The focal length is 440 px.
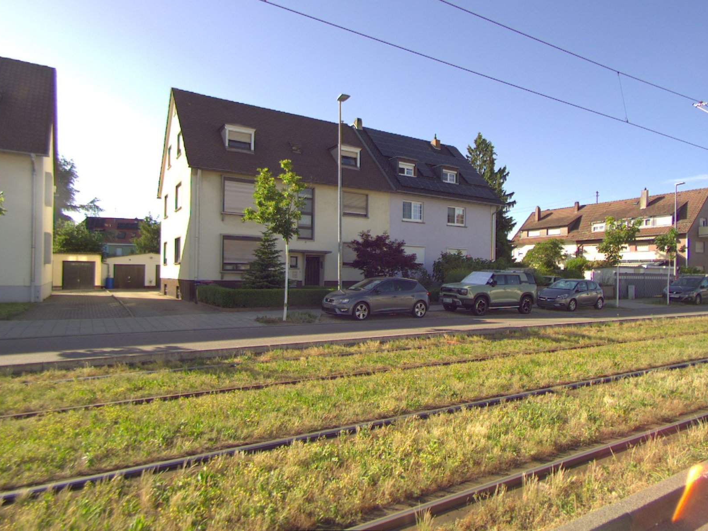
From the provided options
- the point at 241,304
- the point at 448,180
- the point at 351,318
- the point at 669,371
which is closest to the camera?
the point at 669,371

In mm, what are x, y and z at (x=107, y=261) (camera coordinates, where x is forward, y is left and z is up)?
(35666, 20654, 292)

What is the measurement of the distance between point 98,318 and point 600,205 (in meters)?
66.6

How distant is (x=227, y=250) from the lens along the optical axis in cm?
2202

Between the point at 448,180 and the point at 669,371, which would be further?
the point at 448,180

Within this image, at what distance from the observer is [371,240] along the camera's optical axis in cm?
2299

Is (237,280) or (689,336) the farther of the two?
(237,280)

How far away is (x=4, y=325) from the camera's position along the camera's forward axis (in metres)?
10.8

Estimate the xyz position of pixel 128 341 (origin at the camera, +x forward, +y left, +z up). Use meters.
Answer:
(9.04, 4.78, -1.54)

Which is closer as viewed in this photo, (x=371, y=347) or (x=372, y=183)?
(x=371, y=347)

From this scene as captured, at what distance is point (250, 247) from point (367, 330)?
13.0 m

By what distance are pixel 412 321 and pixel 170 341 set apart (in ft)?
24.9

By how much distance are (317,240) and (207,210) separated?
6.33 meters

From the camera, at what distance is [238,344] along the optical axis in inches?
315

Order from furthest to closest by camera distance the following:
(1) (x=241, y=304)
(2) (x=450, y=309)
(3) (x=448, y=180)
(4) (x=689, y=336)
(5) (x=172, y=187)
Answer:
1. (3) (x=448, y=180)
2. (5) (x=172, y=187)
3. (2) (x=450, y=309)
4. (1) (x=241, y=304)
5. (4) (x=689, y=336)

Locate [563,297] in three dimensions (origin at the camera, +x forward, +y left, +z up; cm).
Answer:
(2137, -1005, -146)

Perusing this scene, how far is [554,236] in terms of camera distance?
204 feet

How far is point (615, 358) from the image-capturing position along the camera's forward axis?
7.90m

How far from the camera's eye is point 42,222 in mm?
19920

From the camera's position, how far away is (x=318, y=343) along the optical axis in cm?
886

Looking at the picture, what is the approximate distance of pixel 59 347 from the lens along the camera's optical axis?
8.26m

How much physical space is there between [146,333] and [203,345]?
8.28 feet

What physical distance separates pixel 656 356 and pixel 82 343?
1116cm
